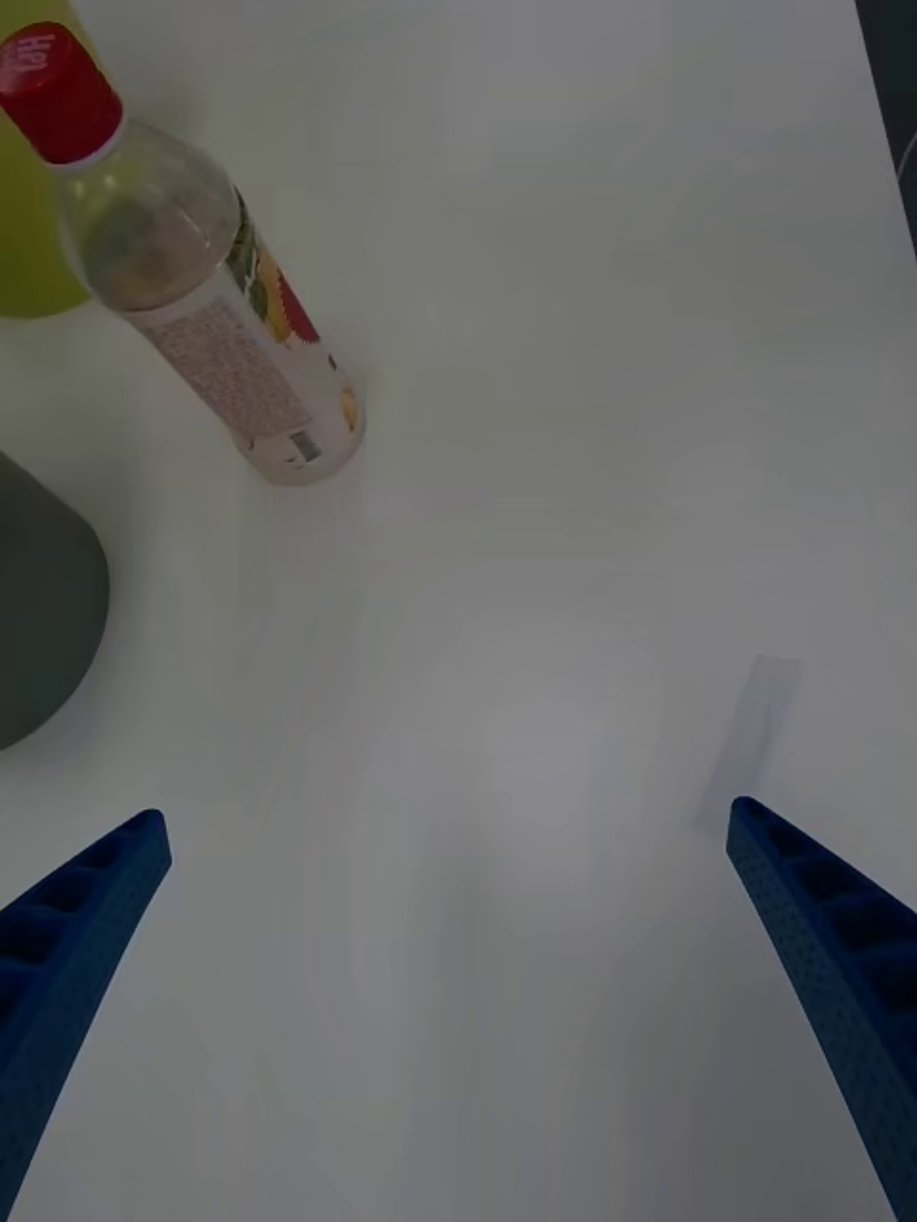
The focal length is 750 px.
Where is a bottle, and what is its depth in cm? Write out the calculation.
Pixel: (209, 308)
Edges: (110, 311), (238, 190)
Span in the image = √((238 - 110)² + (311 - 190)²) = 176 px
Actual span ≈ 6.4 cm
Depth = focal length × actual span / span in the image = 750 × 6.4 / 176 = 27.3 cm
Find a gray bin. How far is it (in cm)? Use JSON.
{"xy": [39, 613], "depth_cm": 35.4}
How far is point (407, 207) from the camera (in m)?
0.439
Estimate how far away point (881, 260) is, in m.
0.364
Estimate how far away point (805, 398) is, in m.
0.353
